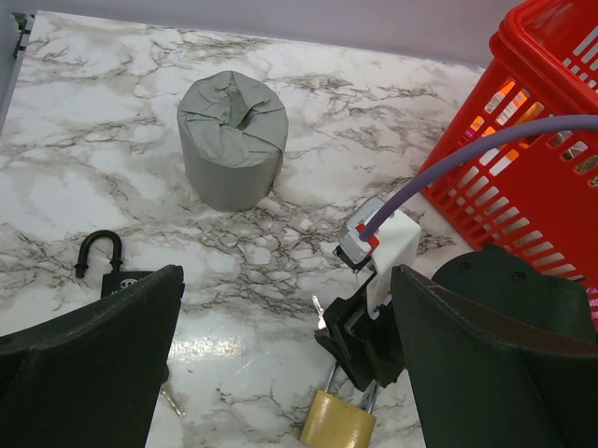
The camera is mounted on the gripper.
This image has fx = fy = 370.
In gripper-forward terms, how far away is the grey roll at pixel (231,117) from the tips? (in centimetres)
21.9 cm.

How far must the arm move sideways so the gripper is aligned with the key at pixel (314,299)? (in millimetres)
Right by 21 mm.

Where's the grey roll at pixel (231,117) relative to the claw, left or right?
Left.

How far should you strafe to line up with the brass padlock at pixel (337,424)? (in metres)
Right by 0.041 m.

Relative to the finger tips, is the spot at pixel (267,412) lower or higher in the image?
Lower.

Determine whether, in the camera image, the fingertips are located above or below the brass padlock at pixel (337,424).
Above.

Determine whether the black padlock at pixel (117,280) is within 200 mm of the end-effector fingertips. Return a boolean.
False

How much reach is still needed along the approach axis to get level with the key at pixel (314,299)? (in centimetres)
12.2 cm.

